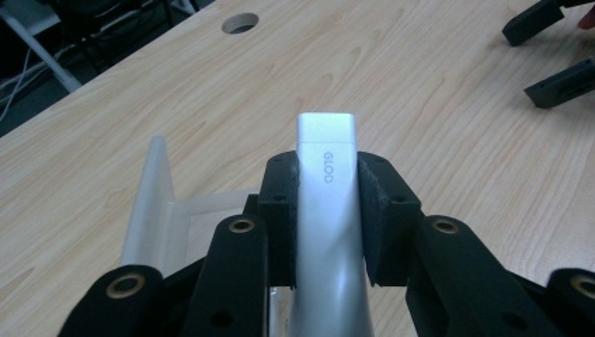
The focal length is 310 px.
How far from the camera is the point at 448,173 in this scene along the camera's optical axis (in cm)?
21.8

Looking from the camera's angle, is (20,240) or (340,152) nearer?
(340,152)

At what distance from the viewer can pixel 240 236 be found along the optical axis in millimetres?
69

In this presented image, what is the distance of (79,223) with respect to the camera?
24.8cm

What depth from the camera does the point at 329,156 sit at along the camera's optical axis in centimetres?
9.6

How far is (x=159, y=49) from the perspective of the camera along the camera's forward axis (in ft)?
1.27

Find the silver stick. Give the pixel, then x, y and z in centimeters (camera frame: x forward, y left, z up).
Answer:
[324, 211], at (8.9, -0.8, -1.2)

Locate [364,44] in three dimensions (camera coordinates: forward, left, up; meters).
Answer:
(0.322, -0.070, 0.132)

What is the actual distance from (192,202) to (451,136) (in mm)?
208

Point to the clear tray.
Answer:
[155, 211]

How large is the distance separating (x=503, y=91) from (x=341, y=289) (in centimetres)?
25.4

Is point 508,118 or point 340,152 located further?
point 508,118

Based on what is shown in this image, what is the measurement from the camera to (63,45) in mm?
1527

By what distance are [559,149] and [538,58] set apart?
0.342 ft

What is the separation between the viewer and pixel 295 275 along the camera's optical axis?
8.3 cm

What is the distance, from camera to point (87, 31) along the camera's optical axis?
1208mm

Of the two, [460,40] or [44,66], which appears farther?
[44,66]

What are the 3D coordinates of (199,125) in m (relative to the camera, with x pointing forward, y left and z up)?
(0.291, 0.093, 0.041)

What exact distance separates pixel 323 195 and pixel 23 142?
0.38 metres
